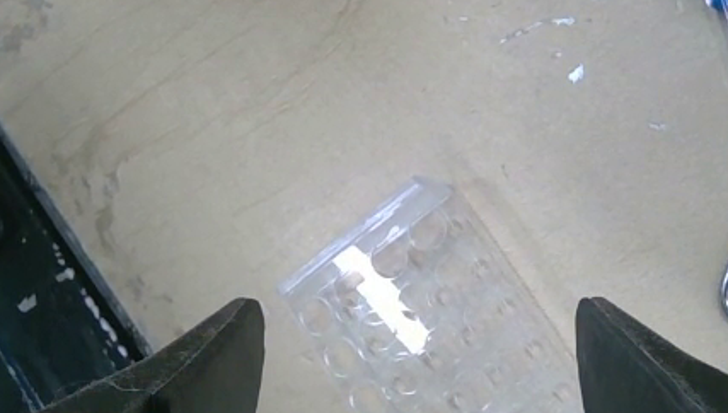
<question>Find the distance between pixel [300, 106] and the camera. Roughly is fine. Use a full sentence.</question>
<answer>In camera coordinates, pixel [300, 106] has a depth of 338 mm.</answer>
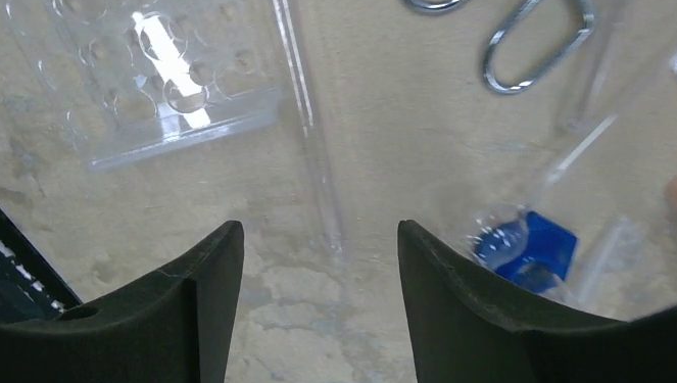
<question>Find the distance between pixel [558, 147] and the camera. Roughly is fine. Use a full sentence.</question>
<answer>In camera coordinates, pixel [558, 147] has a depth of 210 mm.</answer>
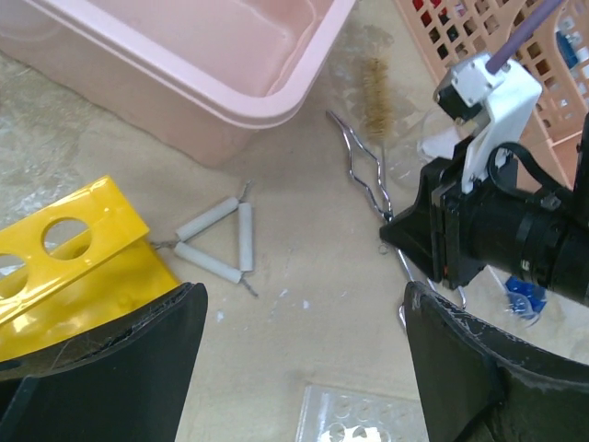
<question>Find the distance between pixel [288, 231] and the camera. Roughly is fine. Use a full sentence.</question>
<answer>In camera coordinates, pixel [288, 231] has a depth of 344 mm.</answer>
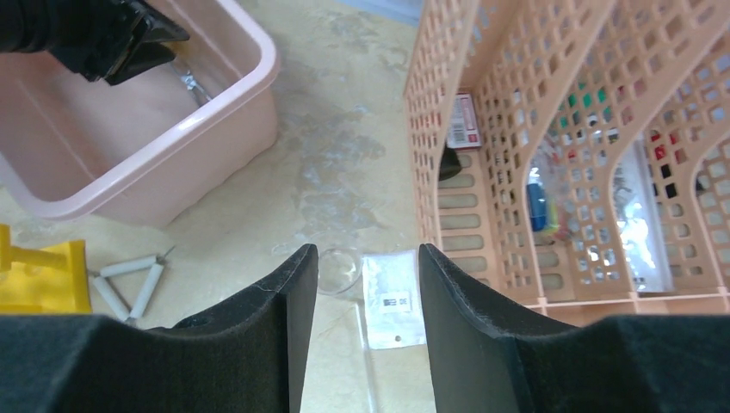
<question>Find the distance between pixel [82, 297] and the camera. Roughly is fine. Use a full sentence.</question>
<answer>In camera coordinates, pixel [82, 297] has a depth of 365 mm.</answer>
